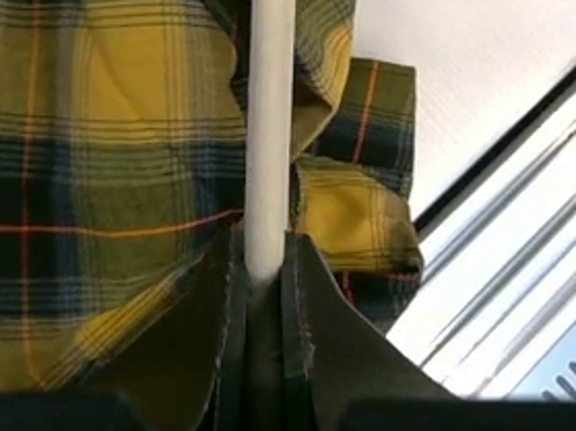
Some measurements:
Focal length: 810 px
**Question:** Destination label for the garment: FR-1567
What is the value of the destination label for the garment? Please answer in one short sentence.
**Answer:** The destination label for the garment is FR-1567.

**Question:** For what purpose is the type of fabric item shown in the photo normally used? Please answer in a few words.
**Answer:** Being worn as clothing

**Question:** Is the plaid shirt at (91,25) nearer the camera than point (422,1) is? Return a boolean.
**Answer:** True

**Question:** i need the depth for point (283,128)
Answer in a sentence.
**Answer:** I'd estimate 13.1 cm.

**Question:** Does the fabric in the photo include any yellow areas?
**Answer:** Yes, the fabric includes yellow areas.

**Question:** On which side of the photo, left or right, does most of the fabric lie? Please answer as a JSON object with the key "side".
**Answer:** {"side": "left"}

**Question:** For the log: distance between point (399,238) and point (283,128)? Tell me briefly.
**Answer:** Around 28.3 cm, point to point.

